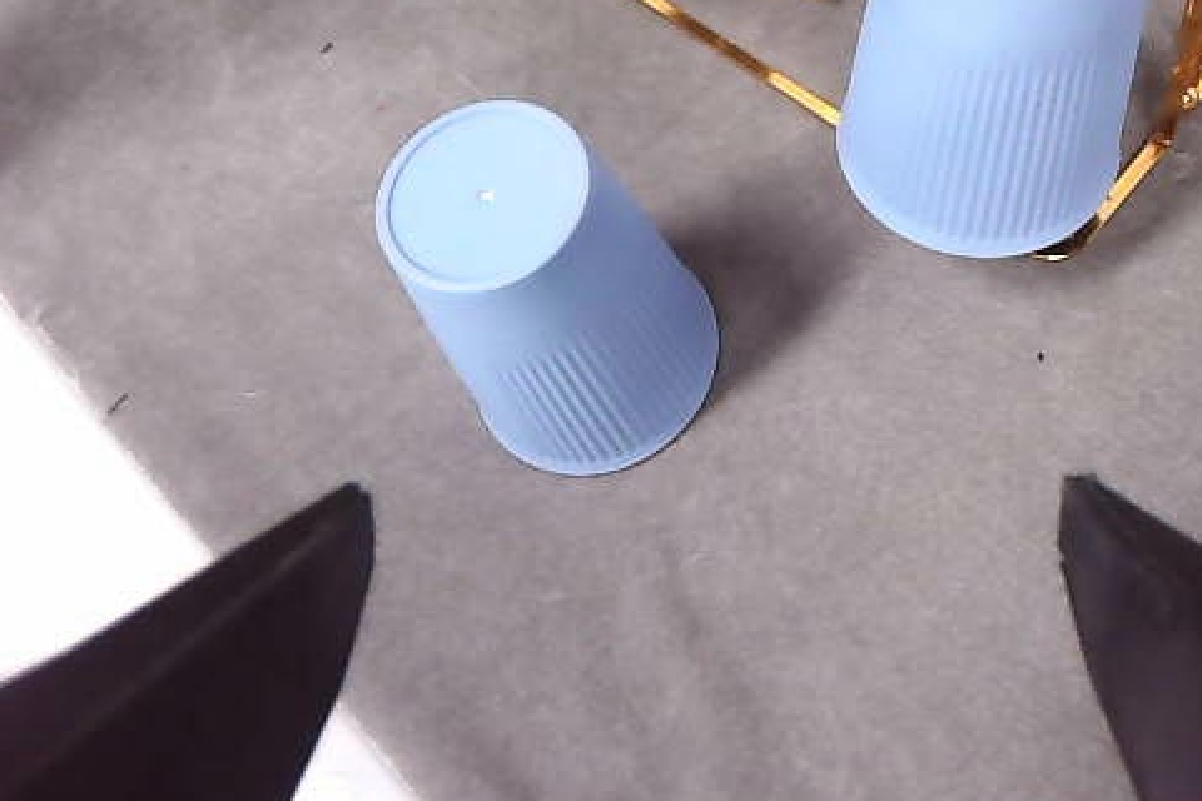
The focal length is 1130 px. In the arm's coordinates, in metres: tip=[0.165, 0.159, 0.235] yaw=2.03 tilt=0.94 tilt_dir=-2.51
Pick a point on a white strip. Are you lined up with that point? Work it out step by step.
White strip: pixel (21, 501)
Spot straight below the gripper: (885, 775)
Gap right in the picture ~ -0.284 m
Gap up in the picture ~ 0.086 m
Picture right, in the arm's axes = (cos(yaw), sin(yaw)) = (cos(2.03), sin(2.03)) = (-0.443, 0.896)
Picture up, in the arm's axes = (-sin(yaw), cos(yaw)) = (-0.896, -0.443)
Move = gap right * picture right + gap up * picture up = -0.284 * (-0.443, 0.896) + 0.086 * (-0.896, -0.443) = (0.049, -0.293) m
New position = tip + move = (0.165, 0.159) + (0.049, -0.293) = (0.214, -0.134) m
Distance to move = sqrt(0.049**2 + (-0.293)**2) = 0.297 m
Lined up (within 0.02 m)? 0.297 >= 0.02, so no
